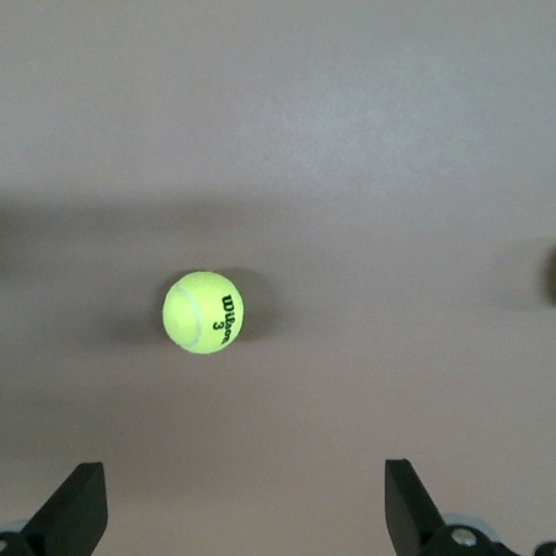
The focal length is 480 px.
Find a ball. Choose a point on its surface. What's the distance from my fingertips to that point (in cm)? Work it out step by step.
Where the fingertips would meet: pixel (245, 470), depth ≈ 16.4 cm
Ball: pixel (203, 311), depth ≈ 37.2 cm
Ahead = object depth - fingertip depth = 37.2 - 16.4 = 20.8 cm
Right of the fingertips ≈ -4.7 cm
Down from the fingertips ≈ -4.8 cm
Distance = sqrt(ahead^2 + right^2 + down^2) = sqrt(20.8^2 + (-4.7)^2 + (-4.8)^2) = 21.9 cm
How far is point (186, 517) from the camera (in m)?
0.492
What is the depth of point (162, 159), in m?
0.403
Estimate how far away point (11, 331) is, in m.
0.440
